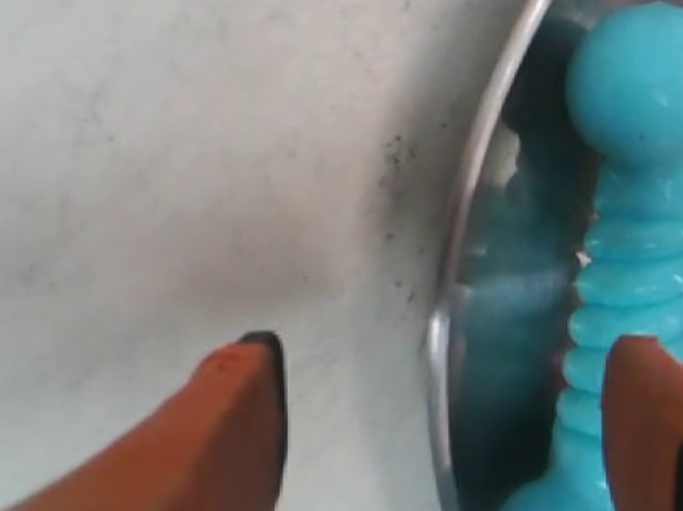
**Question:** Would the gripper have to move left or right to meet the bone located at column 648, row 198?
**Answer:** right

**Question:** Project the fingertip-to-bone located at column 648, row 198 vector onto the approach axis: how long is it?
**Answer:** 4.3 cm

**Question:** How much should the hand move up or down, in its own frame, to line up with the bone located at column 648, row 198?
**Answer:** up by 1.4 cm

